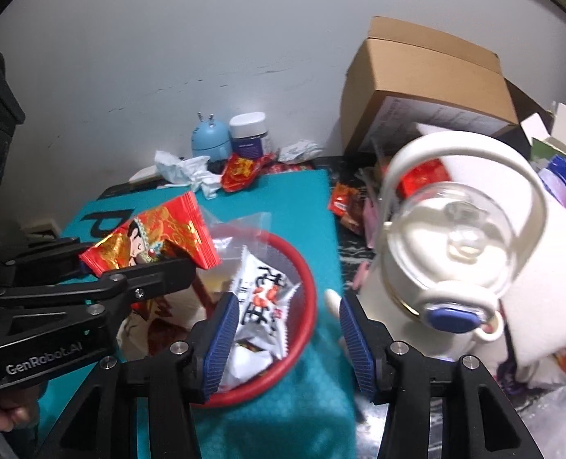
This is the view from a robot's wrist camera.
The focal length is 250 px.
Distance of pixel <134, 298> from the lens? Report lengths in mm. 98 millimetres
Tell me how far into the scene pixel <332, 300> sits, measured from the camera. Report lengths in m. 0.164 metres
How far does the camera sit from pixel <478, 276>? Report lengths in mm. 84 millimetres
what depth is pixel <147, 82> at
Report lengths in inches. 16.2 inches
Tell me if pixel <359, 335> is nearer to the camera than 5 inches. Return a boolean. true
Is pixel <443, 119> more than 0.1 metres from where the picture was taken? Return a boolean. true
